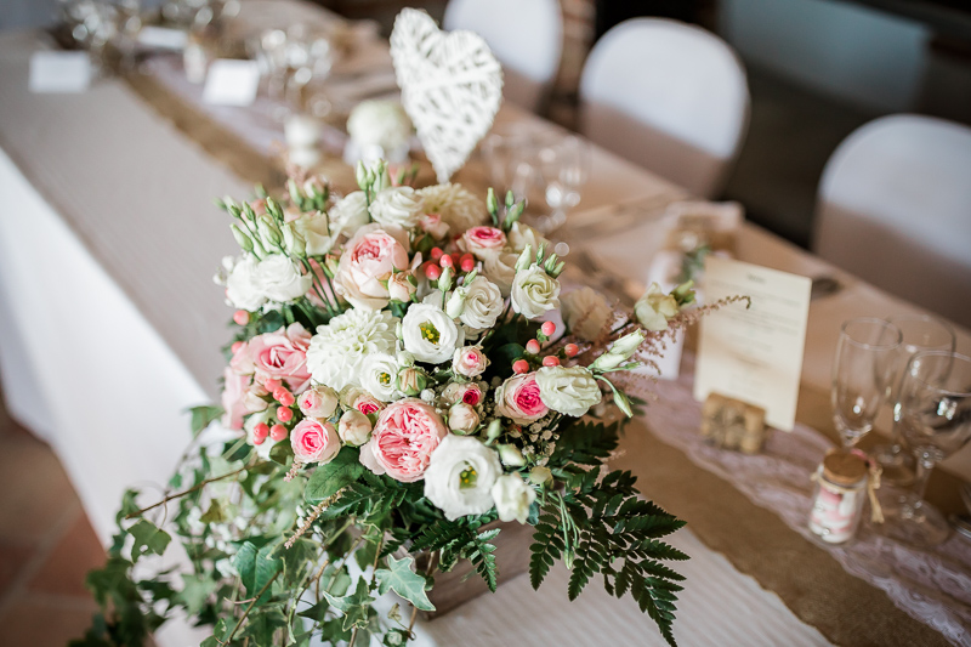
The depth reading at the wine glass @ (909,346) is 38.3 inches.
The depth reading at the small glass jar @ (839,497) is 35.3 inches.
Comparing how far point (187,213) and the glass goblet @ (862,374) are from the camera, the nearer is the glass goblet @ (862,374).
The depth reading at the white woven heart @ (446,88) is 39.8 inches.
